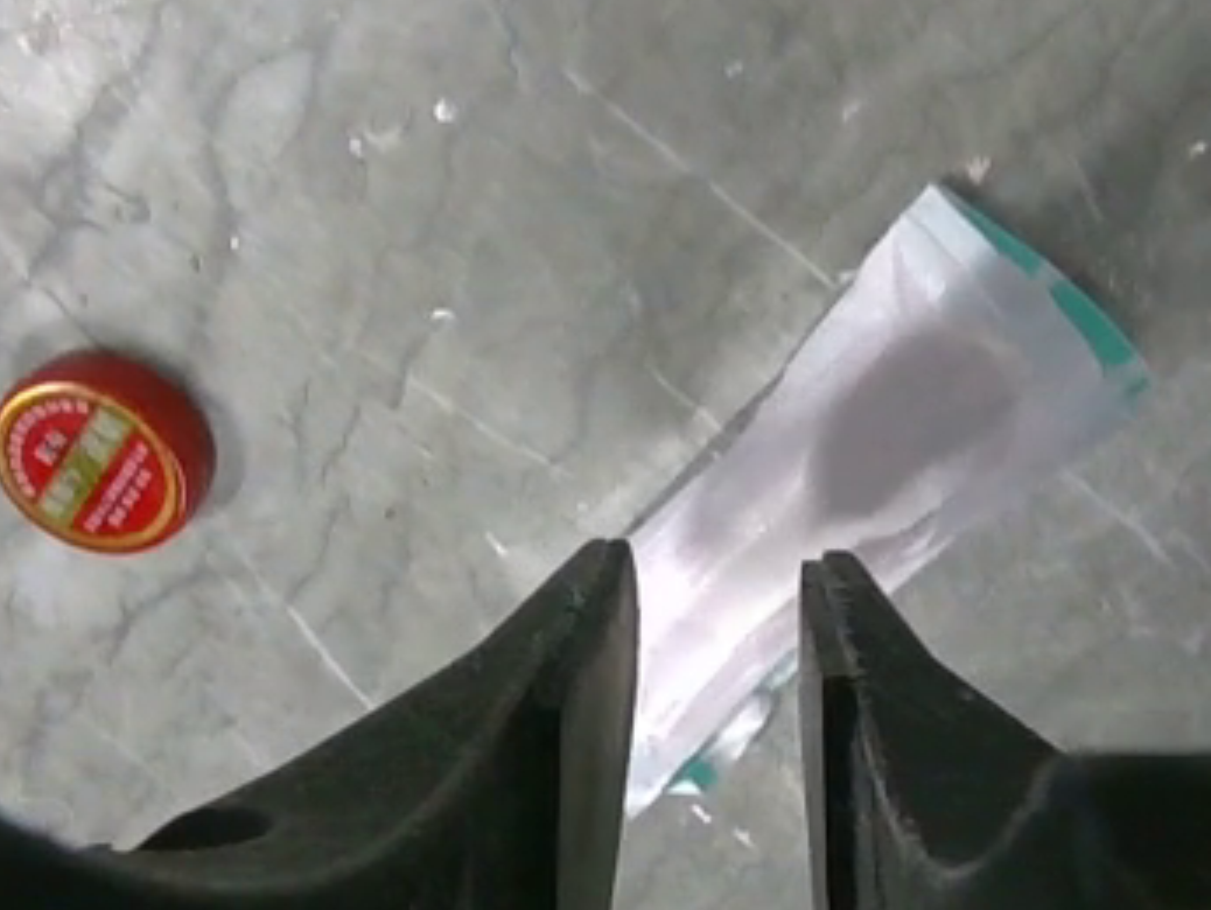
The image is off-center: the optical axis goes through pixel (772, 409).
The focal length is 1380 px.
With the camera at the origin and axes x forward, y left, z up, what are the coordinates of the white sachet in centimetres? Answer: [15.6, -1.3, -0.3]
